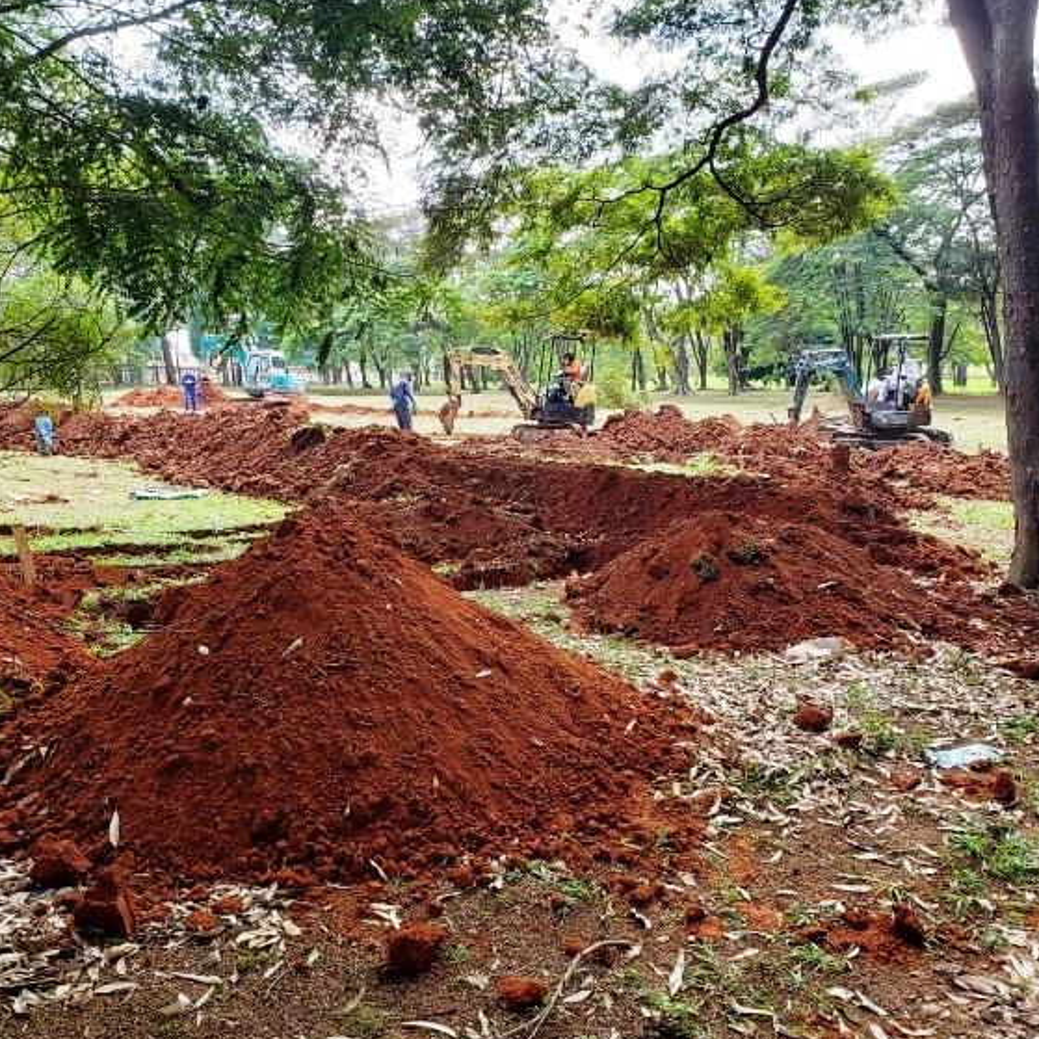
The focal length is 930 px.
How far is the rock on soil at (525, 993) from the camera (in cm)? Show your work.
Edges: (495, 993), (548, 993)
Actual span ~ 13.9 cm
Apparent span = 548 - 495 = 53 px
Distance = focal length * actual span / apparent span = 930 * 13.9 / 53 = 243.9 cm
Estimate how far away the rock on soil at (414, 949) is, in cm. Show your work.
Edges: (383, 948), (443, 948)
Actual span ~ 16.6 cm
Apparent span = 443 - 383 = 60 px
Distance = focal length * actual span / apparent span = 930 * 16.6 / 60 = 257.3 cm
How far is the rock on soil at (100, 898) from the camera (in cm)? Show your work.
Edges: (109, 866), (109, 939)
Actual span ~ 21.6 cm
Apparent span = 939 - 866 = 73 px
Distance = focal length * actual span / apparent span = 930 * 21.6 / 73 = 275.2 cm
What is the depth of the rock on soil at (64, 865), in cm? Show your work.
Edges: (30, 863), (91, 863)
Actual span ~ 19.5 cm
Apparent span = 91 - 30 = 61 px
Distance = focal length * actual span / apparent span = 930 * 19.5 / 61 = 297.3 cm
